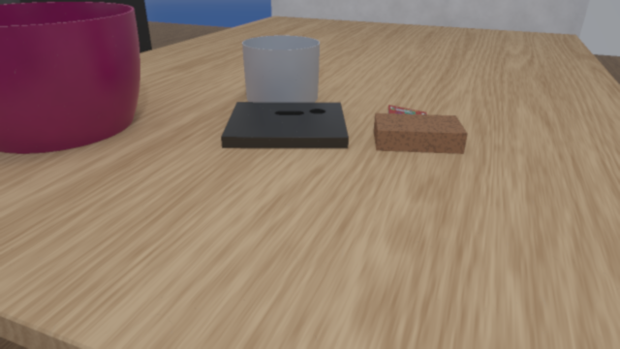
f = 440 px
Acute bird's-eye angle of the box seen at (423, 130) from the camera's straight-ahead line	86°
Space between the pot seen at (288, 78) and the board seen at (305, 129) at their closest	1.7 centimeters
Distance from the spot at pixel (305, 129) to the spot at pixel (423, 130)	15.9 centimeters
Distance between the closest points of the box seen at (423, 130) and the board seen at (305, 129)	3.7 centimeters
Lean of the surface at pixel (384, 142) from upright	0°
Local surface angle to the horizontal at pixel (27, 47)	89°
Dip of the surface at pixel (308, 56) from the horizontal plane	90°
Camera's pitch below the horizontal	27°
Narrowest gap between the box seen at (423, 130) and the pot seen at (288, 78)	15.6 centimeters
